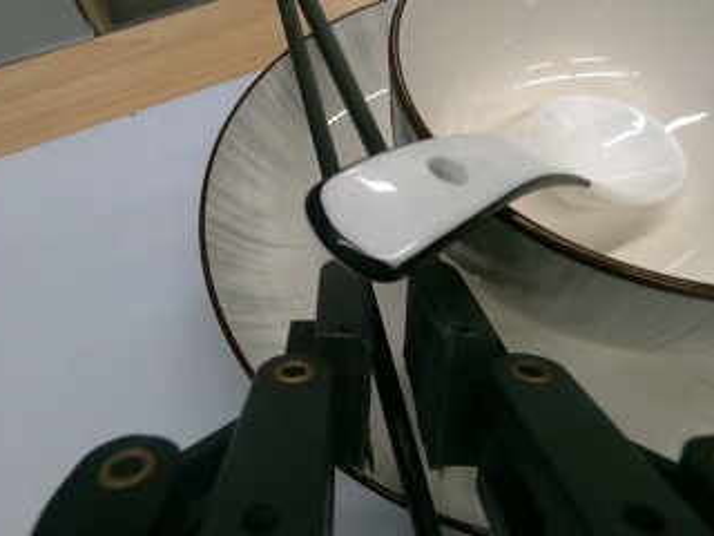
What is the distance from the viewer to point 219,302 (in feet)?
0.39

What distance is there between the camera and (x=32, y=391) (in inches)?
5.58

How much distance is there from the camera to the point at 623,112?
0.14m

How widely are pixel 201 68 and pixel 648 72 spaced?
19.4 cm

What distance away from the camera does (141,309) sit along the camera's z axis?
0.504 ft

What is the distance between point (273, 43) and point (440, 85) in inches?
6.05

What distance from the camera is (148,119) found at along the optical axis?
0.20 meters

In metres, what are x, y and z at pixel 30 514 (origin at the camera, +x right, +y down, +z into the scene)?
(-0.088, 0.066, 0.125)

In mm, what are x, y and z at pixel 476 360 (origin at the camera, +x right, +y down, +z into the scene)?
(18, 14, 73)

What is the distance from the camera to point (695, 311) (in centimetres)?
7.6

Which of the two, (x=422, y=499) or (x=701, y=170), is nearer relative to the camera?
(x=422, y=499)

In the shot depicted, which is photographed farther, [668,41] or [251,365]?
[668,41]

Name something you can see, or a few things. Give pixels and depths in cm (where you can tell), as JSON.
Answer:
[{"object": "chopsticks", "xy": [309, 77]}, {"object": "spoon", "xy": [442, 195], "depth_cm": 6.6}]

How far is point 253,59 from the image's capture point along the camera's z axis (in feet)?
0.79

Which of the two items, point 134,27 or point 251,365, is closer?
point 251,365

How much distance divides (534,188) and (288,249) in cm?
8.5

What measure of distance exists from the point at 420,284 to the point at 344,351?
0.079 ft

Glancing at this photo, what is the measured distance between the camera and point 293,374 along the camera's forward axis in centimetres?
6.9
